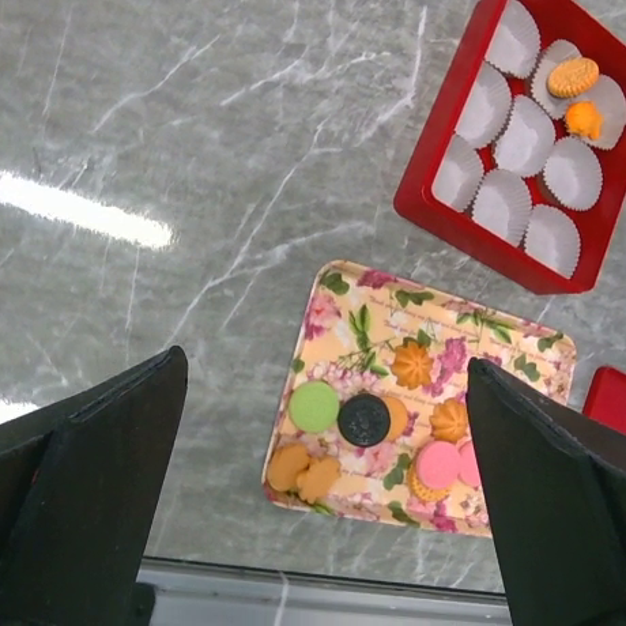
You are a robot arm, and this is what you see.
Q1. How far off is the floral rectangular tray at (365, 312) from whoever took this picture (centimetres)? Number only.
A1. 47.9

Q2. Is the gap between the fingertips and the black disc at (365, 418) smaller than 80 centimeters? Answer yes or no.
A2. yes

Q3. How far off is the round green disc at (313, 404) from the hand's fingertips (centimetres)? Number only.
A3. 31.1

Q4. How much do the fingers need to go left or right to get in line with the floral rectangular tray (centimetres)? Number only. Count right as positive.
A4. 2.0

